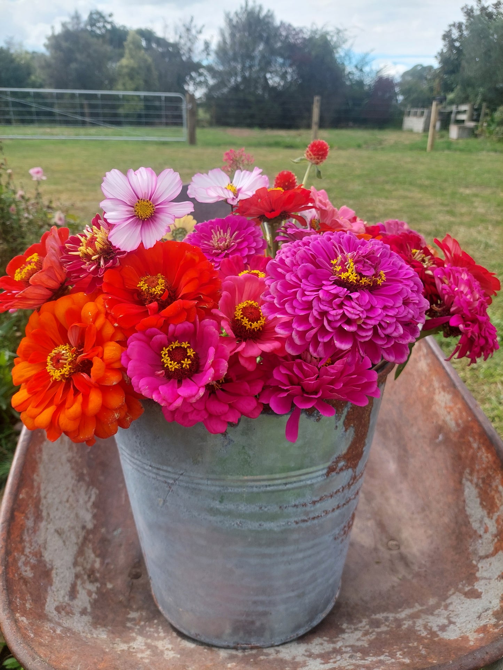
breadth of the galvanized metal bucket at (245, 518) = 238 mm
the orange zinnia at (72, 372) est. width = 102 mm
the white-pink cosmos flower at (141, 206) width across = 64 mm
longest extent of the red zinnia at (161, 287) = 80 mm
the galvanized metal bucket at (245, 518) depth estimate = 534 mm
